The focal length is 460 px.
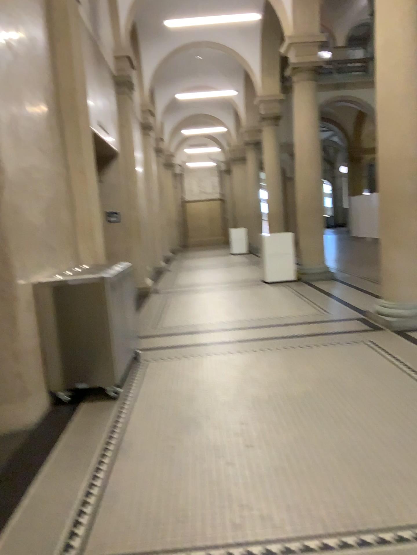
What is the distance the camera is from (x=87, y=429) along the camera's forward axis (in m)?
3.24

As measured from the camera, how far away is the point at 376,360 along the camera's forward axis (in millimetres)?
4199

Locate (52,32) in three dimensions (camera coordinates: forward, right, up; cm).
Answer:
(457, -155, 240)

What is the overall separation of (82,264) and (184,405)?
7.12 feet

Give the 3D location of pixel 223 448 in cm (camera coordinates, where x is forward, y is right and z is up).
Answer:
(281, 9, -105)

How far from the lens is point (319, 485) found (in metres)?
2.35

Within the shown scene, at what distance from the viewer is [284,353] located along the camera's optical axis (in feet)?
15.3

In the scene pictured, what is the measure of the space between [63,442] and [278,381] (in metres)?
1.75

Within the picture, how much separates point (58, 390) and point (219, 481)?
173 centimetres

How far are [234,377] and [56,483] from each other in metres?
1.85

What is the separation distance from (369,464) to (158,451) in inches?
48.1

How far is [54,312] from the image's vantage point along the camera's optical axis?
142 inches

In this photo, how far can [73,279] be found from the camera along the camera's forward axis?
11.8 ft

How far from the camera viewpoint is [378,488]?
2289 millimetres

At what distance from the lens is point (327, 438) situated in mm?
2832

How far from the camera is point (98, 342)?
3.64m

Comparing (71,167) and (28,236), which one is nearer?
(28,236)

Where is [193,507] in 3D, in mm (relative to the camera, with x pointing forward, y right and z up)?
(2254, -78, -1125)

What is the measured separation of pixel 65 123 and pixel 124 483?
3673 mm
